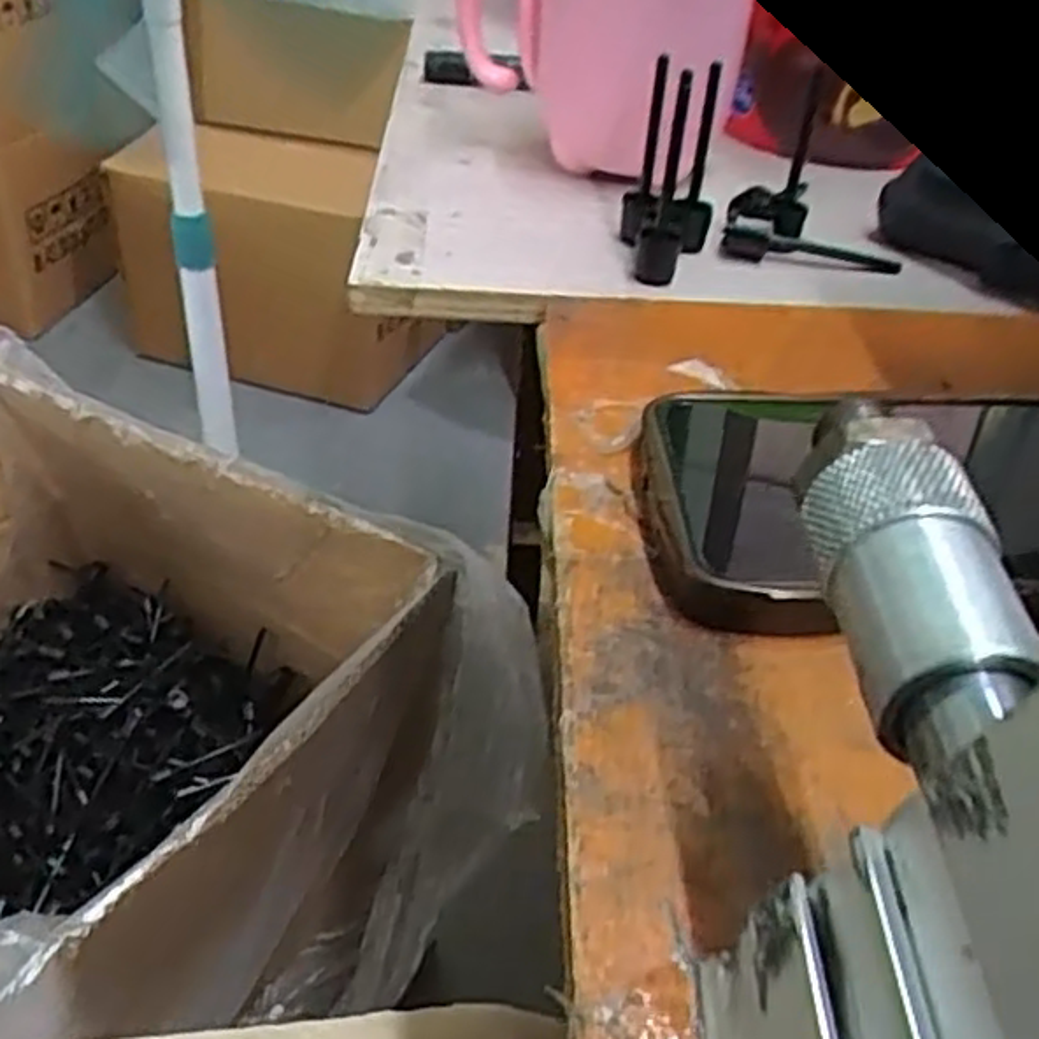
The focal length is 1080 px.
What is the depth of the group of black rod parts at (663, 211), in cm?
35.7
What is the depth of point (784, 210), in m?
0.364
